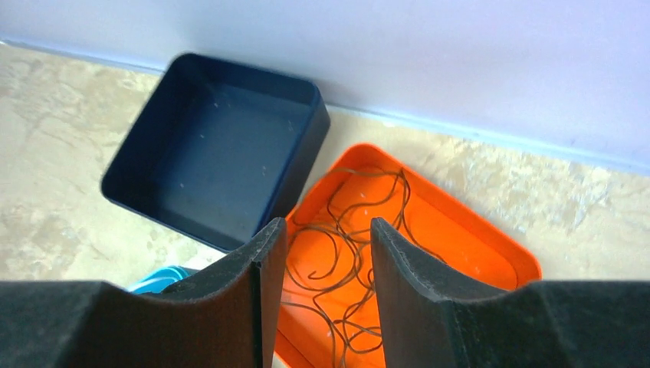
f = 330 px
If you counted objects on each side of the photo's vertical midline, which side's count, right or left, would include the orange tray at column 450, row 230? Right
Poking the orange tray at column 450, row 230 so it moves toward the image's vertical centre line: right or left side? Right
